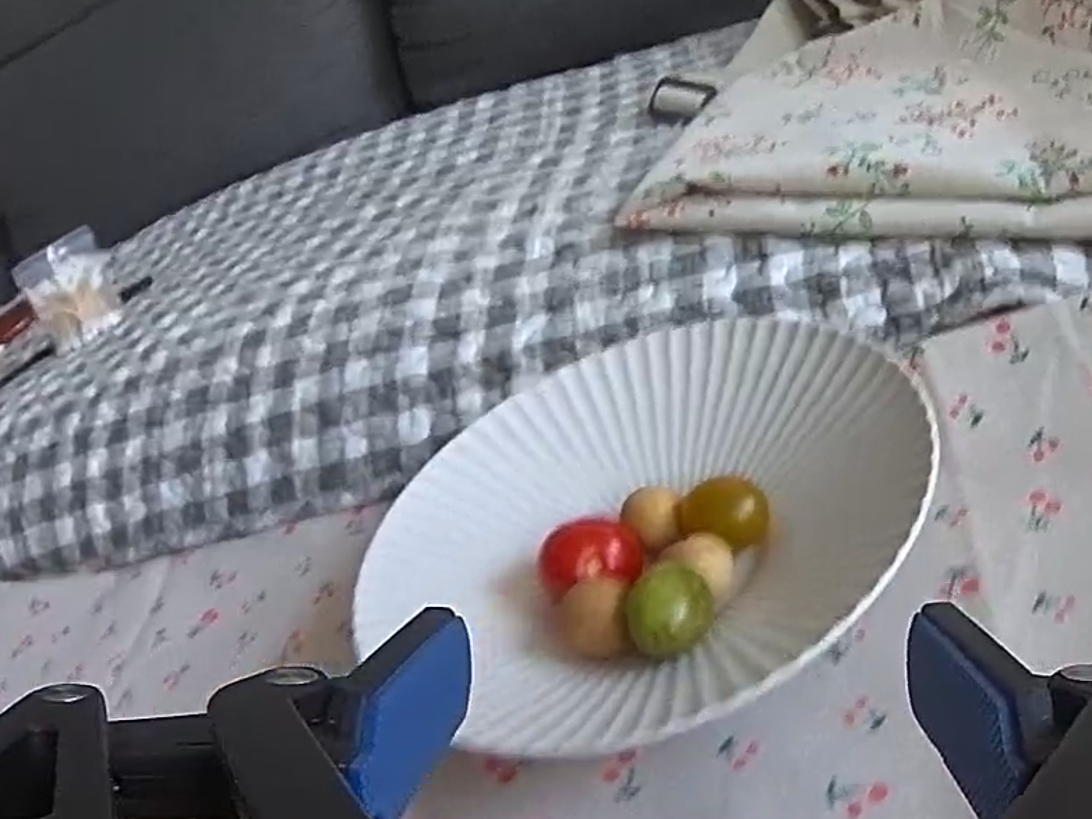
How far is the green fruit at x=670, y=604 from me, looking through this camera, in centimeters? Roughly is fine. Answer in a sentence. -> In this image, the depth of the green fruit at x=670, y=604 is roughly 32 cm.
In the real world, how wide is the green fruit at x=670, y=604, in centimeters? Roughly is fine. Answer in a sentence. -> From the image, the width of the green fruit at x=670, y=604 is estimated at 3 cm.
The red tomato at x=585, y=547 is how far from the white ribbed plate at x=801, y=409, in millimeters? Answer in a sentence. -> The distance of the white ribbed plate at x=801, y=409 from the red tomato at x=585, y=547 is about 98 mm.
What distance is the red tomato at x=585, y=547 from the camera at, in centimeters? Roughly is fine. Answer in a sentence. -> Relative to the camera, the red tomato at x=585, y=547 sits at a depth of 36 cm.
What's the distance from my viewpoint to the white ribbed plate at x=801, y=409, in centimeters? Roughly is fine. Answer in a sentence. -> The z-distance from the camera to the white ribbed plate at x=801, y=409 is 39 cm.
